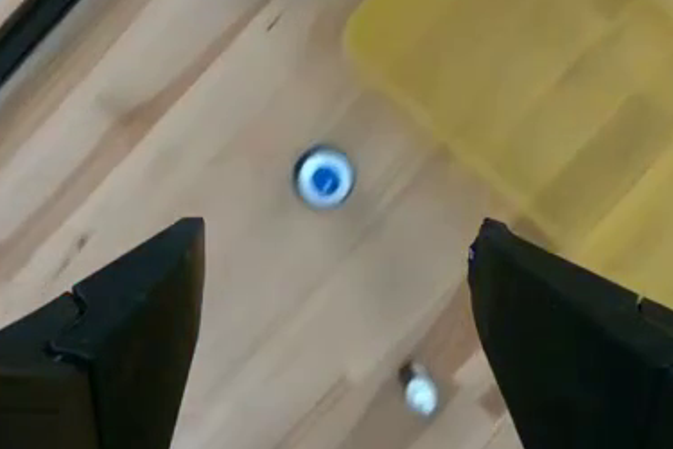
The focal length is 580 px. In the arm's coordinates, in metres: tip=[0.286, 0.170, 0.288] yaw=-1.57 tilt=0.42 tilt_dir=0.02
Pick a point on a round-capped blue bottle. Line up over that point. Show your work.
Round-capped blue bottle: pixel (325, 175)
Going straight down, the gripper lands at: (314, 208)
Offset right in the image ≈ 0.007 m
Offset up in the image ≈ 0.023 m
Image right, in the arm's axes = (cos(yaw), sin(yaw)) = (cos(-1.57), sin(-1.57)) = (0.001, -1.000)
Image up, in the arm's axes = (-sin(yaw), cos(yaw)) = (1.000, 0.001)
Move = offset right × image right + offset up × image up = 0.007 × (0.001, -1.000) + 0.023 × (1.000, 0.001) = (0.023, -0.007) m
Target = tip + move = (0.286, 0.170) + (0.023, -0.007) = (0.309, 0.163) m
Length of the move = √(0.023² + (-0.007)²) = 0.024 m
Lined up before moving (within 0.02 m)? 0.024 ≥ 0.02, so no
